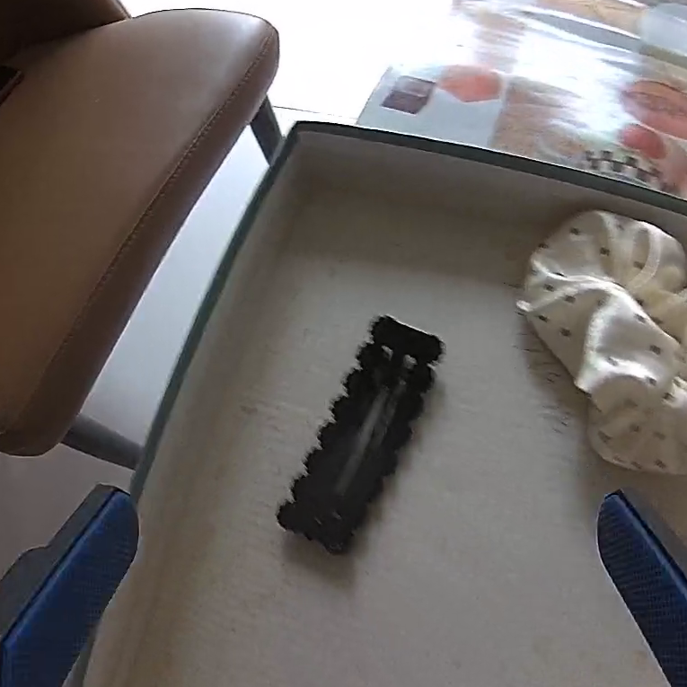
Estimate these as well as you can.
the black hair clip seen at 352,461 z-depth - 7.1 inches
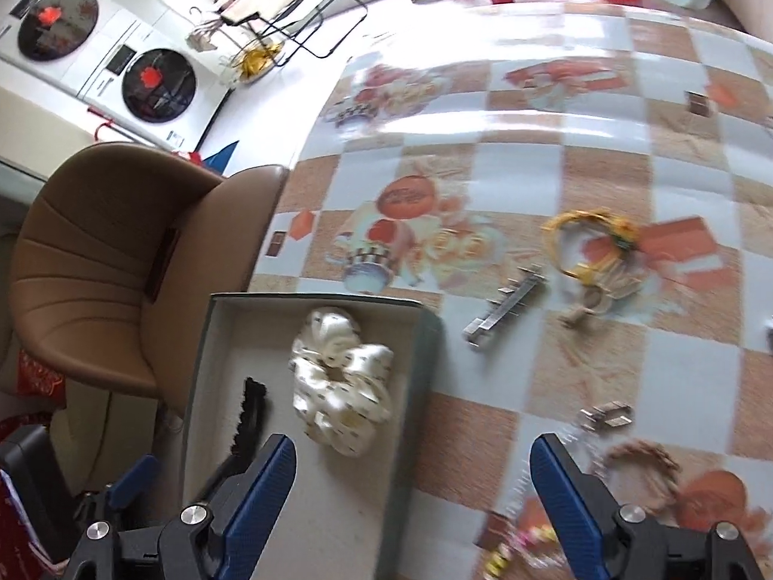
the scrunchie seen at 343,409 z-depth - 8.4 inches
